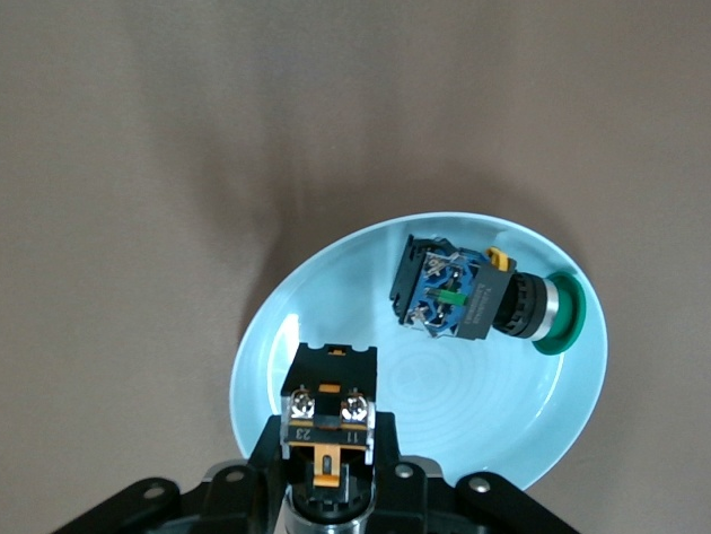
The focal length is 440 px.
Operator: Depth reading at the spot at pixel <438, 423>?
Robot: Roughly 9.5 inches.
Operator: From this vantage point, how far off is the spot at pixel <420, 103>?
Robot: Roughly 7.0 inches.
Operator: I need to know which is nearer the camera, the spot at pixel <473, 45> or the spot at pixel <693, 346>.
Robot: The spot at pixel <473, 45>.
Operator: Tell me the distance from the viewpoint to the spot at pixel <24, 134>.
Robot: Roughly 6.5 inches.
